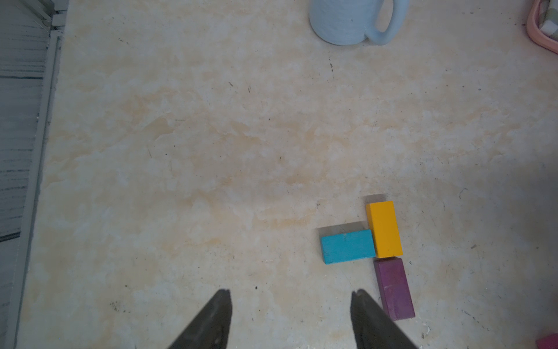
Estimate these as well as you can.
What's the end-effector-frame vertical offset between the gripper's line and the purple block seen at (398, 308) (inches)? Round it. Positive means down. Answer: +5
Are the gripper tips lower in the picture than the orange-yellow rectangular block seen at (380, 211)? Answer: yes
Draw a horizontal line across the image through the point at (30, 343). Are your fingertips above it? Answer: yes
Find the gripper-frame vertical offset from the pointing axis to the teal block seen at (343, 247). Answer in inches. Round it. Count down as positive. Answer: +3
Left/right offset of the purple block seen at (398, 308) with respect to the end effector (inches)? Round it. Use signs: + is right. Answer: +5
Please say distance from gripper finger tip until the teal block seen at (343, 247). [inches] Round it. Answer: 6
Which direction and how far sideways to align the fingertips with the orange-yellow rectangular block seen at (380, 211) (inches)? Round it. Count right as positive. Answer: +5
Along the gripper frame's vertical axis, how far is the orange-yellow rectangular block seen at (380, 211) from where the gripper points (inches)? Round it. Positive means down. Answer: +2
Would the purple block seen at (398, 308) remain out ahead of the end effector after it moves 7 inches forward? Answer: no
